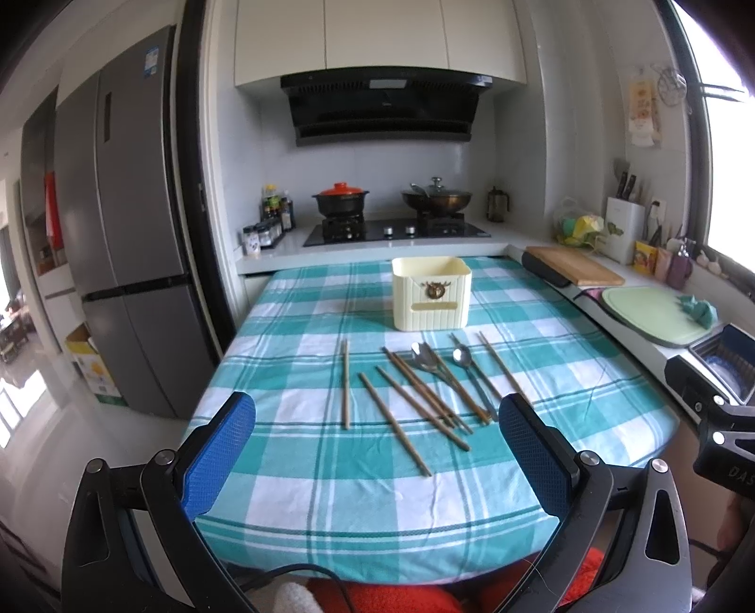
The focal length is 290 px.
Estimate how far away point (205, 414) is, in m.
0.414
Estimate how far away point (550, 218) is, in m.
1.067
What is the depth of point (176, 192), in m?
0.779
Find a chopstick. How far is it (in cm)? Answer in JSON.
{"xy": [378, 401], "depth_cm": 44.6}
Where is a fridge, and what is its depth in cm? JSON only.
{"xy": [150, 267], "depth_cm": 89.4}
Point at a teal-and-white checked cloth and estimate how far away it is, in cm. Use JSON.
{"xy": [313, 490], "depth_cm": 30.3}
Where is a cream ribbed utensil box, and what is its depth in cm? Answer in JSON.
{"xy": [431, 288], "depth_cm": 57.5}
